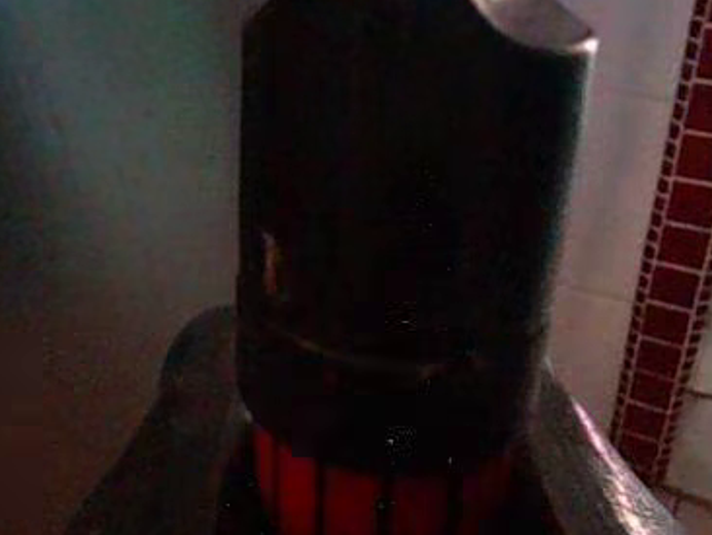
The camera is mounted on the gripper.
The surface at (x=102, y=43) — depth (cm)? 48.3
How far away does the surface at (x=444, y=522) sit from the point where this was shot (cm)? 6.2
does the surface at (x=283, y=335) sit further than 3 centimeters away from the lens Yep.
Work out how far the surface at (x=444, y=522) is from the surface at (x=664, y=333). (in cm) 84.2
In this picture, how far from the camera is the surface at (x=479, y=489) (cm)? 6.2
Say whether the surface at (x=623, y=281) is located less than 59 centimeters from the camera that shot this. Nope.
